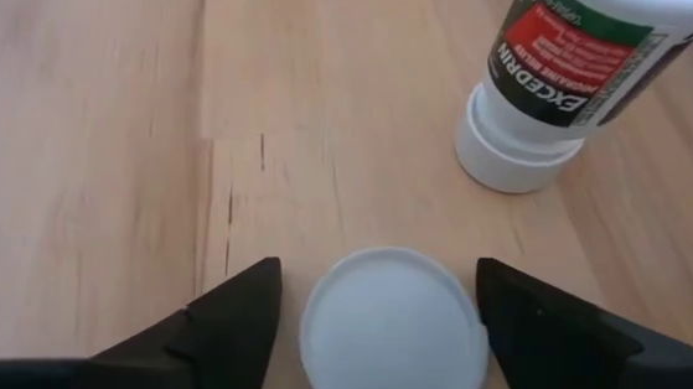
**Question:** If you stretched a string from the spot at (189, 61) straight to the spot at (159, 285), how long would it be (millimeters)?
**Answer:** Around 80 millimeters

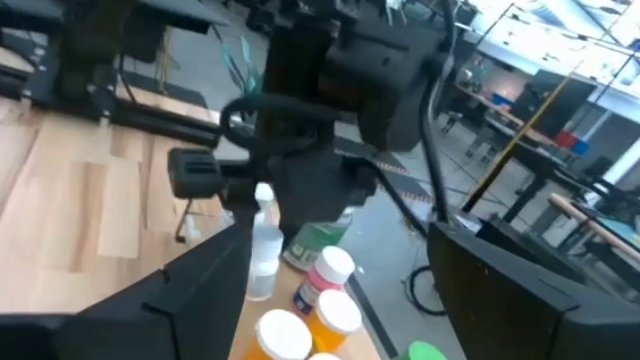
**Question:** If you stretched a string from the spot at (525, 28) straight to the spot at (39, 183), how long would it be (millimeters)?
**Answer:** Around 5487 millimeters

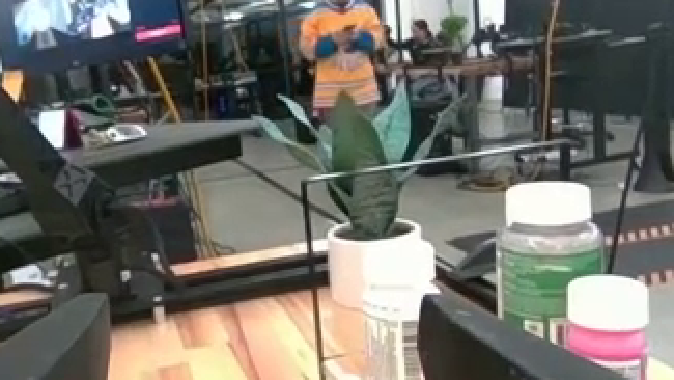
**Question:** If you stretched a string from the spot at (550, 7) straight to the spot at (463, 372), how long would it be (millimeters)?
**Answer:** Around 4297 millimeters

